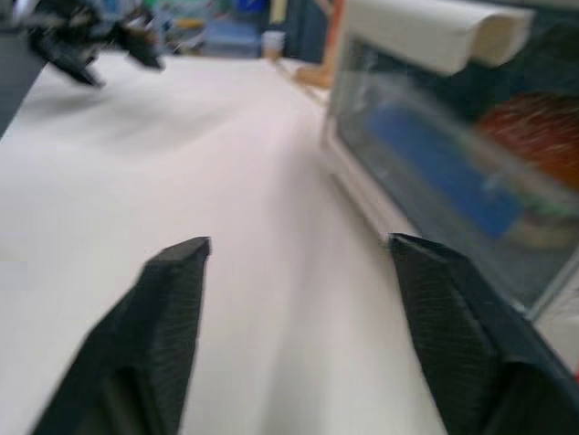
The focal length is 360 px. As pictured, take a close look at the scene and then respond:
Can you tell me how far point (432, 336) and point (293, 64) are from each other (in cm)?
76.0

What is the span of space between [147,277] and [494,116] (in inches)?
8.35

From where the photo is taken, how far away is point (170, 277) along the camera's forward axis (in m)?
0.073

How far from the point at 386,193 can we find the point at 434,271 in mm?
201

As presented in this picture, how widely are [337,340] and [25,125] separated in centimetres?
38.5

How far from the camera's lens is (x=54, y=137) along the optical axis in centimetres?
36.2

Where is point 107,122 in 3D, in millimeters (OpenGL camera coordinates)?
(-205, 107, -401)

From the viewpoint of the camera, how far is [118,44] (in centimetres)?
40.1

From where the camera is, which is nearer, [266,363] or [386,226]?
[266,363]

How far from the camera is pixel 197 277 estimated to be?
0.088 m

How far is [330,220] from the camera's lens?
0.295 metres

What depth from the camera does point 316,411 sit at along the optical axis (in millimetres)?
167

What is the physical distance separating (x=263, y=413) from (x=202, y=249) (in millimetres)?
106

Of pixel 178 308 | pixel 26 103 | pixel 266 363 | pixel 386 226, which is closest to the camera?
pixel 178 308

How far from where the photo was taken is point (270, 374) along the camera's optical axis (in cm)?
17.9

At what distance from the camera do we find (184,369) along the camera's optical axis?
74 millimetres

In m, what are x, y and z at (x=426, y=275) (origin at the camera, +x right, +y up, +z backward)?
(0.030, -0.013, -0.078)

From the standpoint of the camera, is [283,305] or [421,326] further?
[283,305]

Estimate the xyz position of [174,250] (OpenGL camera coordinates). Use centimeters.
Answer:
(-2.8, -0.8, -8.8)

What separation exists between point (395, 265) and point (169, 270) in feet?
0.192

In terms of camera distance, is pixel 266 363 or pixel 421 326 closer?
pixel 421 326

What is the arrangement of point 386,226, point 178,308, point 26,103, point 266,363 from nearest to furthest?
point 178,308 → point 266,363 → point 386,226 → point 26,103

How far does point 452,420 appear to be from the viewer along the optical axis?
0.220ft
